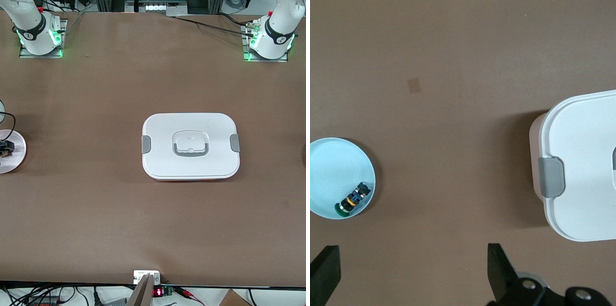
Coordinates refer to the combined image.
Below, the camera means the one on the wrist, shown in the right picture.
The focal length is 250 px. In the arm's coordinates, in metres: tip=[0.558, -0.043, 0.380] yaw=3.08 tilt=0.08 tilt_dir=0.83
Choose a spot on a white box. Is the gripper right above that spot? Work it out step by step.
White box: at (589, 184)
Where the gripper would land: (435, 155)
Offset right in the image ≈ 0.245 m
Offset up in the image ≈ -0.023 m
Image right, in the arm's axes = (cos(yaw), sin(yaw)) = (cos(3.08), sin(3.08)) = (-0.998, 0.062)
Image up, in the arm's axes = (-sin(yaw), cos(yaw)) = (-0.062, -0.998)
Move = offset right · image right + offset up · image up = 0.245 · (-0.998, 0.062) + (-0.023) · (-0.062, -0.998) = (-0.243, 0.038) m
Target = tip + move = (0.558, -0.043) + (-0.243, 0.038) = (0.315, -0.005) m
Distance to move = √((-0.243)² + 0.038²) = 0.246 m
Lined up (within 0.02 m)? 0.246 ≥ 0.02, so no
